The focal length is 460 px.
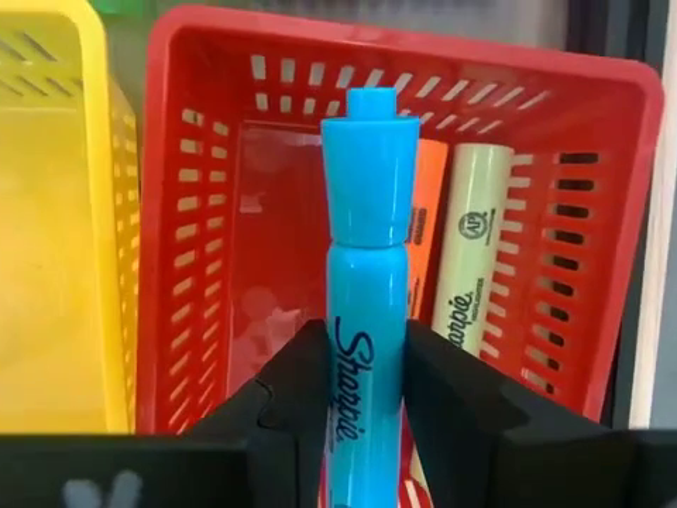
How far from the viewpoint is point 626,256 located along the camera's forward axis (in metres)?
0.111

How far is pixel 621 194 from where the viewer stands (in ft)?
0.365

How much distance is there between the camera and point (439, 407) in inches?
3.08

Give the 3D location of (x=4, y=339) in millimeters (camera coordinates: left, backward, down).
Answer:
(114, -149, 29)

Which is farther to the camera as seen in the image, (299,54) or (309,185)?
(309,185)

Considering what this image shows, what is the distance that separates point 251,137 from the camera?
0.485 ft

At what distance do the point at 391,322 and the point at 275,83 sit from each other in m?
0.069

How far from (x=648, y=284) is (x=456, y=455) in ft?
0.446

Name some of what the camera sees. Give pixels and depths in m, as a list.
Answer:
- red tray (571,127): 0.125 m
- blue marker (366,282): 0.087 m

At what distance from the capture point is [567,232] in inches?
5.03

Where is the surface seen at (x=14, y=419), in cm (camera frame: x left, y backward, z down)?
(11.5, -15.5, 5.9)

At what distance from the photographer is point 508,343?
0.477ft

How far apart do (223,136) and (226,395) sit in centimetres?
9.0

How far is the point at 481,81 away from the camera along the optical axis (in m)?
0.109

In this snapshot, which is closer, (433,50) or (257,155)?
(433,50)

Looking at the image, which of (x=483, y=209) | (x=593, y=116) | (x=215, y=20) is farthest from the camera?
(x=483, y=209)

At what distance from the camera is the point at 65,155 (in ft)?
0.458
